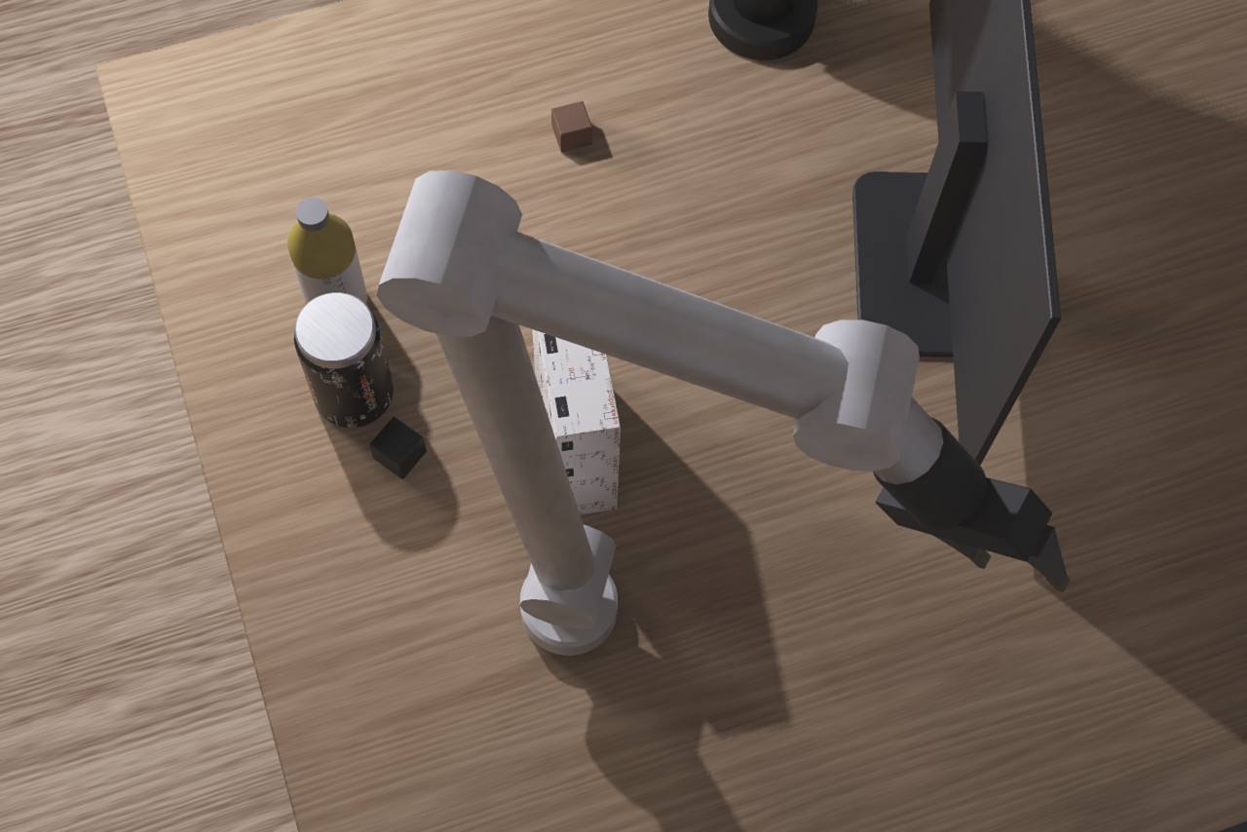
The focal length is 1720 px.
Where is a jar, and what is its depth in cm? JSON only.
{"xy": [344, 359], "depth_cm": 161.4}
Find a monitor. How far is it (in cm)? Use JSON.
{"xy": [969, 220], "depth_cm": 164.6}
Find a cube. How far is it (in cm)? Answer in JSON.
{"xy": [572, 127], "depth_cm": 185.8}
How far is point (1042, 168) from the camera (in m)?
1.392
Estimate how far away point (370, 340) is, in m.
1.624
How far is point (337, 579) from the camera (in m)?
1.684
